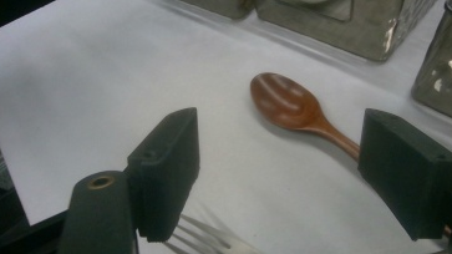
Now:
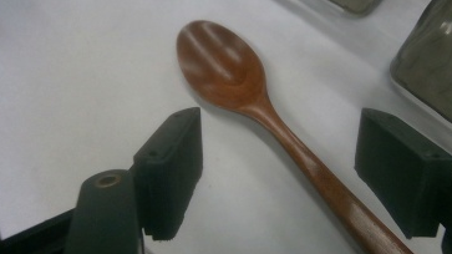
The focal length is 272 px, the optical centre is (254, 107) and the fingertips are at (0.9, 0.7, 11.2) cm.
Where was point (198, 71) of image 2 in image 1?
[271, 107]
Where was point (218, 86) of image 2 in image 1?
[287, 115]
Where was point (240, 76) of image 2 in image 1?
[301, 108]
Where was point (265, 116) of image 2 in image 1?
[326, 132]
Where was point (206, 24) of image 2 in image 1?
[271, 74]
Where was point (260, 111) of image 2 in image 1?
[321, 130]
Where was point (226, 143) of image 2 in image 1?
[296, 158]
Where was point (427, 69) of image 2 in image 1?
[439, 90]
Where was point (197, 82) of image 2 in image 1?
[271, 114]
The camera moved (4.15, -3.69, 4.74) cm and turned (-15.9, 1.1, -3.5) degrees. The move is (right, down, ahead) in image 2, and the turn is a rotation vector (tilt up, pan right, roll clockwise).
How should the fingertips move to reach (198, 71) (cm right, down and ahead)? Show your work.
In image 1: (271, 107)
Lens distortion: small
Corrected for the turn = (271, 107) rotated by (15.9, -1.1, 3.5) degrees = (269, 31)
Parallax in x = 269 - 198 = 71 px
Pixels from centre = 269 - 254 = 15 px
Depth = (focal length * move right - pixels from centre * move ahead) / parallax = (272 * 4.15 - 15 * 4.74) / 71 = (1128.8 - 71.1) / 71 = 1057.7 / 71 = 14.9 cm
Right of the camera = (x - centre x) * depth / focal length = (198 - 254) * 14.9 / 272 = -3.1 cm
Down from the camera = (y - centre y) * depth / focal length = (71 - 107) * 14.9 / 272 = -2.0 cm
Offset = (right, down, depth) - fingertips = (-3.1, -2.0, 14.9) - (0.9, 0.7, 11.2) = (-4.0, -2.7, 3.7) cm
Between the fingers? no
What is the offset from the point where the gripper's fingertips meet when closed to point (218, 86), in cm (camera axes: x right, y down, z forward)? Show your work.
In image 1: (287, 115)
Lens distortion: small
Corrected for the turn = (287, 115) rotated by (15.9, -1.1, 3.5) degrees = (284, 40)
Parallax in x = 284 - 218 = 66 px
Pixels from centre = 284 - 254 = 30 px
Depth = (focal length * move right - pixels from centre * move ahead) / parallax = (272 * 4.15 - 30 * 4.74) / 66 = (1128.8 - 142.2) / 66 = 986.6 / 66 = 14.9 cm
Right of the camera = (x - centre x) * depth / focal length = (218 - 254) * 14.9 / 272 = -2.0 cm
Down from the camera = (y - centre y) * depth / focal length = (86 - 107) * 14.9 / 272 = -1.2 cm
Offset = (right, down, depth) - fingertips = (-2.0, -1.2, 14.9) - (0.9, 0.7, 11.2) = (-2.9, -1.9, 3.7) cm
Between the fingers? no
